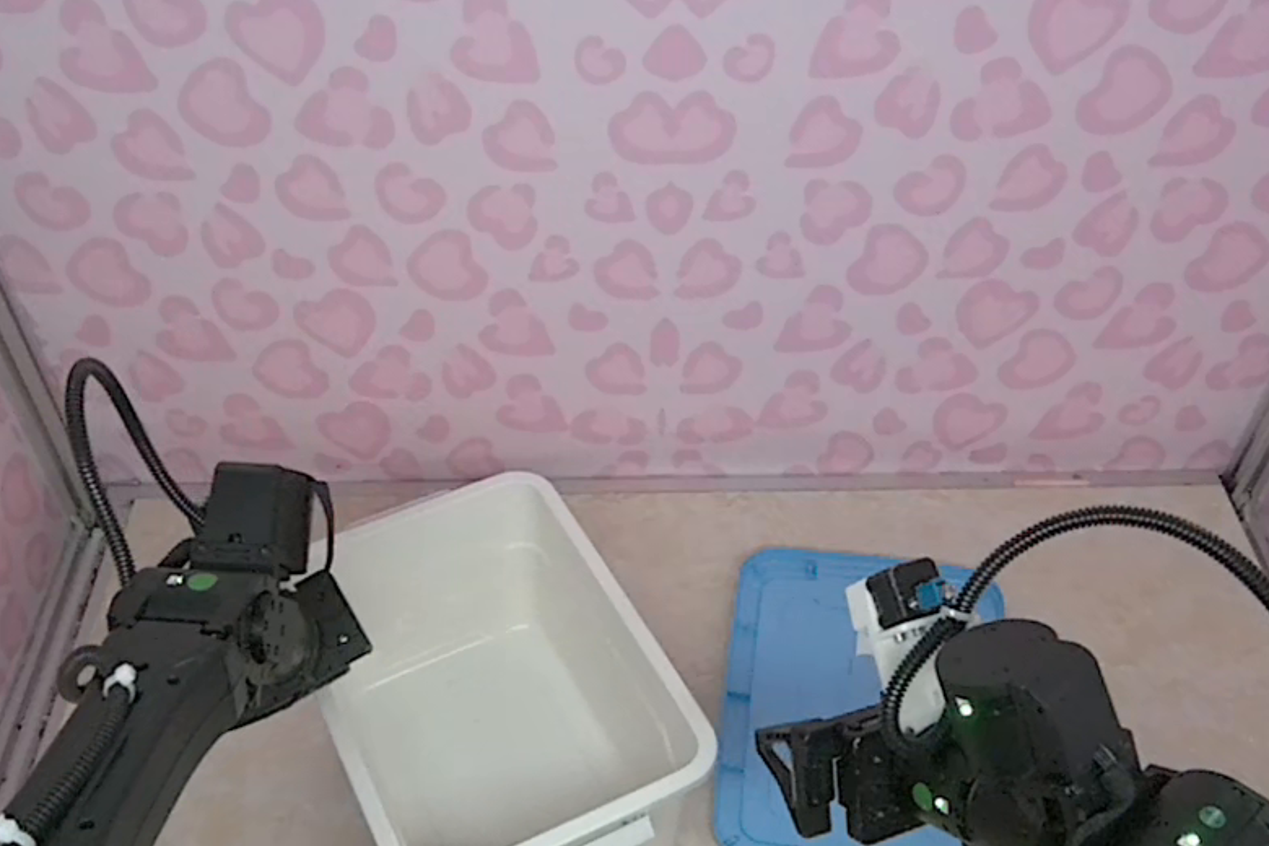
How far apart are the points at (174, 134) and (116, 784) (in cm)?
66.0
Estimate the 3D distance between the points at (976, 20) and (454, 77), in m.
0.402
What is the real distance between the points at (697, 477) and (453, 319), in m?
0.308
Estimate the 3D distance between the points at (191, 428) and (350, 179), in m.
0.337
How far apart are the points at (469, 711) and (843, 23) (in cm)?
62.9
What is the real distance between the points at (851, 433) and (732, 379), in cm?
14.6
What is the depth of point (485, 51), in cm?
93.7
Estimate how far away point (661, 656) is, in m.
0.883
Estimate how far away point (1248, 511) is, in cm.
127.0
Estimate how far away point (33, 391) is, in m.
1.139
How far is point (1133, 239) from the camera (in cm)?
105.9
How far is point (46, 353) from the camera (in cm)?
114.1
